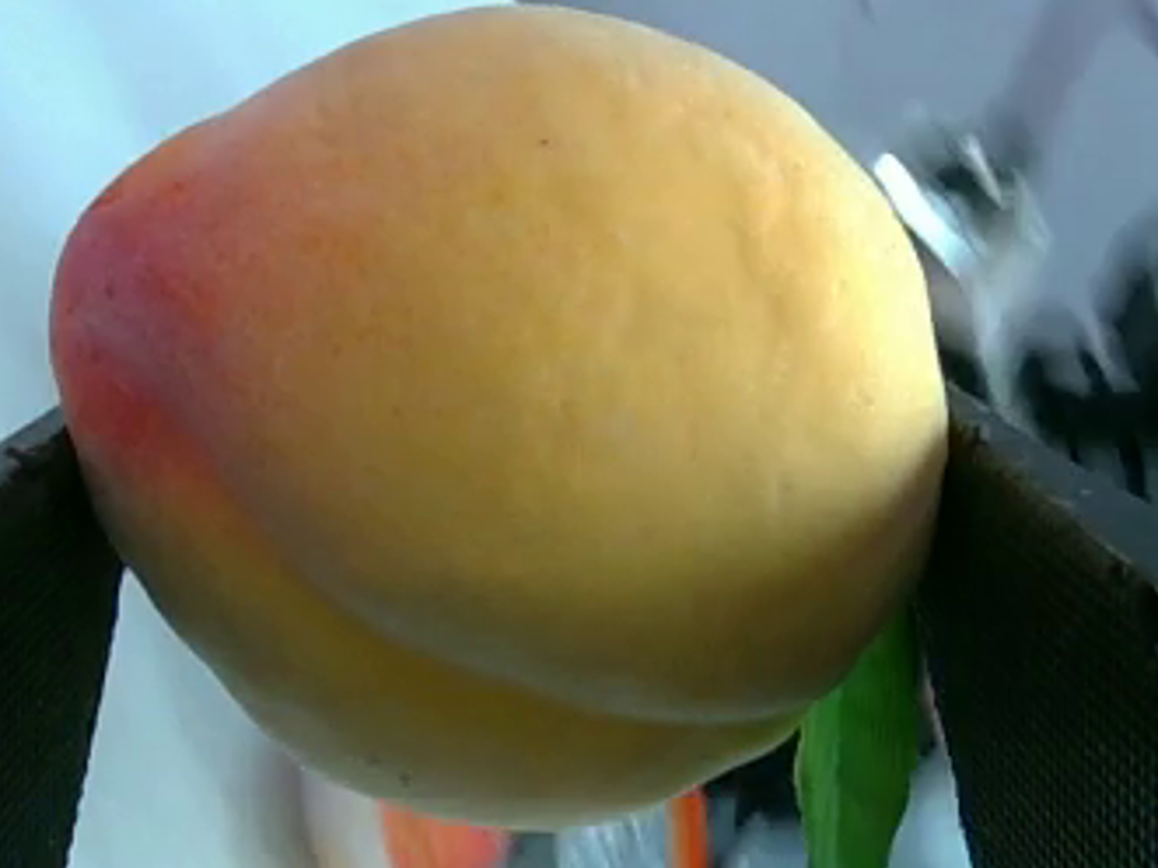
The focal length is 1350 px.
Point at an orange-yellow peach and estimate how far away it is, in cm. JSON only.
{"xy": [509, 344], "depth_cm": 10.1}
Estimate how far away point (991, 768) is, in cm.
11.8
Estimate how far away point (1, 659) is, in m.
0.107
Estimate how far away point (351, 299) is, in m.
0.103
